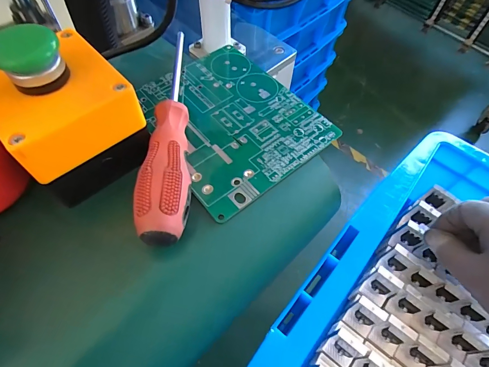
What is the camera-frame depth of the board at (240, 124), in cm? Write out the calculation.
Edge pixels: (193, 61), (282, 180)
Real size parallel to the image plane ≈ 12.0 cm
Size in pixels = √((282 - 193)² + (180 - 61)²) = 149 px
Focal length ≈ 310 px
Distance from the camera = focal length · real size / size in pixels = 310 · 12.0 / 149 = 25.0 cm
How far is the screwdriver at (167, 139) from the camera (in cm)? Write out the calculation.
Edge pixels: (178, 33), (178, 239)
Real size parallel to the image plane ≈ 14.6 cm
Size in pixels = 239 - 33 = 206 px
Distance from the camera = focal length · real size / size in pixels = 310 · 14.6 / 206 = 22.0 cm
